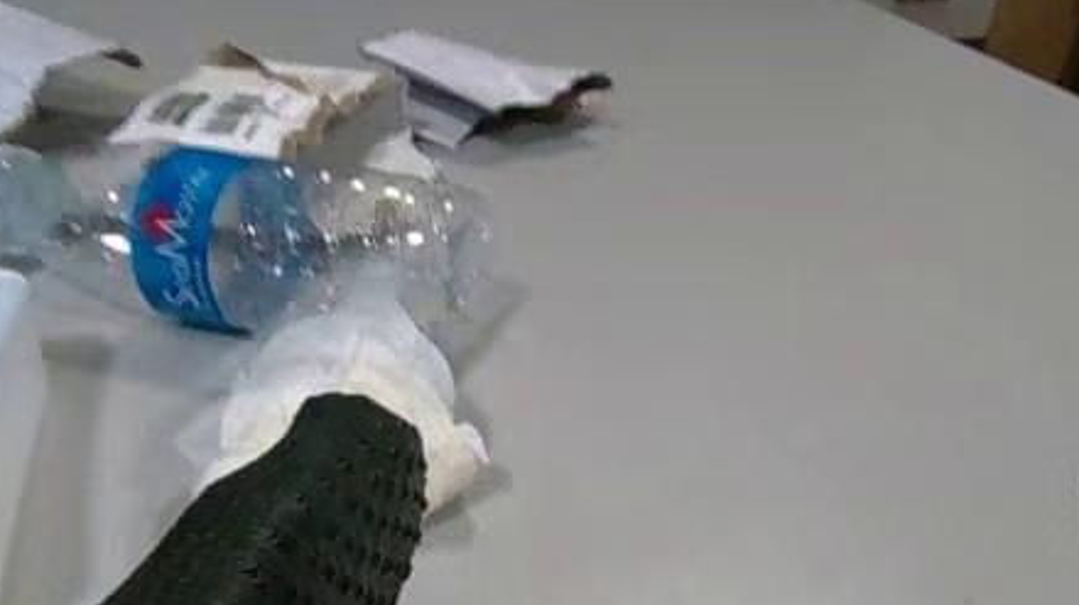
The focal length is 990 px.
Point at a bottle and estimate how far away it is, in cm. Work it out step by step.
Location: (207, 238)
Edges: (198, 325), (220, 153)
Size in pixels = sqrt((220 - 198)^2 + (325 - 153)^2) = 173 px
Physical size ≈ 4.8 cm
Distance from the camera = focal length * physical size / size in pixels = 990 * 4.8 / 173 = 27.5 cm
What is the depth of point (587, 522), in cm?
24.0
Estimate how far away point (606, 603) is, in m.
0.221
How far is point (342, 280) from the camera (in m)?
0.272
